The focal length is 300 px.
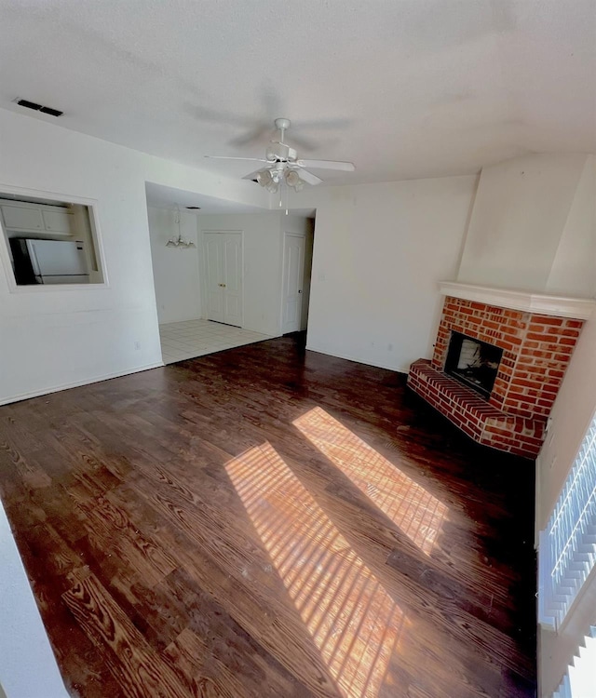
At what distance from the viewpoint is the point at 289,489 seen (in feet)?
6.91

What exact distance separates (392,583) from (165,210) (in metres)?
6.85

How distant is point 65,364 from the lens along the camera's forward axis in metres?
3.32

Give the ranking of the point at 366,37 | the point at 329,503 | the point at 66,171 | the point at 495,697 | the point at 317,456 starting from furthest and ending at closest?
the point at 66,171, the point at 317,456, the point at 329,503, the point at 366,37, the point at 495,697

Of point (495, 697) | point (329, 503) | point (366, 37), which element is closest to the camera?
point (495, 697)

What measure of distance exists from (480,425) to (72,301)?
14.2ft

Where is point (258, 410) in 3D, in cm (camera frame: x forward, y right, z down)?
(310, -41, 65)

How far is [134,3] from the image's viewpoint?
53.1 inches

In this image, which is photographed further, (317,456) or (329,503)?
(317,456)

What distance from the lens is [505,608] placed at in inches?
56.7

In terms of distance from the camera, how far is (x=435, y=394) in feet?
11.1

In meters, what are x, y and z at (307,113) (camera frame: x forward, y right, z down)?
(2.19, 0.07, -1.74)

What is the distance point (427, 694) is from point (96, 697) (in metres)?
1.23

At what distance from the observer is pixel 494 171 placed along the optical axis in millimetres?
3084

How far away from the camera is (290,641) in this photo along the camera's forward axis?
4.20ft

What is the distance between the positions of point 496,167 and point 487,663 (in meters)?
3.87

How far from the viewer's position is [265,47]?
5.09 feet

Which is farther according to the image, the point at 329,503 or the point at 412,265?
the point at 412,265

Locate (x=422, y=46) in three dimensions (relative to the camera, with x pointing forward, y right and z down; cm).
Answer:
(145, 61, -148)

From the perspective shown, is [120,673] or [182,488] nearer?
[120,673]

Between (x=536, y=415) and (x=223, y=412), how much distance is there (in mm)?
2922

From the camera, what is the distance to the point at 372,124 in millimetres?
2342

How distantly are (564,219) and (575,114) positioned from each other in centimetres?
96
